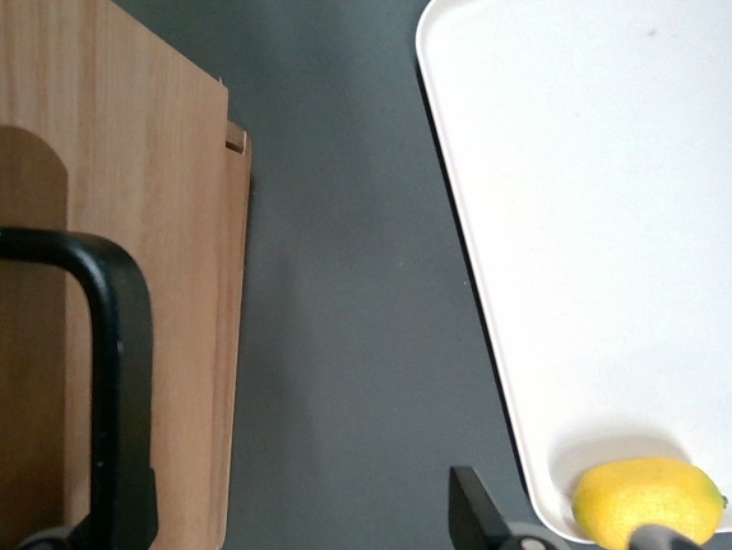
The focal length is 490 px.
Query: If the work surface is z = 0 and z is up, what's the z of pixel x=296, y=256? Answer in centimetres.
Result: 0.0
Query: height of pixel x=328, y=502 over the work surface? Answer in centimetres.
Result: 0.0
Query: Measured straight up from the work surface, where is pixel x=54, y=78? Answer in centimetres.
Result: 25.3
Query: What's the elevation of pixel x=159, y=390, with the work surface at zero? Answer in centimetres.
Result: 20.5
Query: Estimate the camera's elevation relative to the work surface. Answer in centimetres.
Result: 35.9
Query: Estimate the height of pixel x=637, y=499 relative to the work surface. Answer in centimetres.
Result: 4.5
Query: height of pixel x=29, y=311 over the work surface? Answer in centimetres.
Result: 26.6
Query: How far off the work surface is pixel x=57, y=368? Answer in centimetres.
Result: 25.7
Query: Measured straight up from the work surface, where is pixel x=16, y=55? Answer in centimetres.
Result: 26.4
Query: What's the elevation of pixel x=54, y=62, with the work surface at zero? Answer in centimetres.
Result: 25.2
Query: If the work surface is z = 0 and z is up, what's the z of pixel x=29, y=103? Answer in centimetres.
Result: 26.1
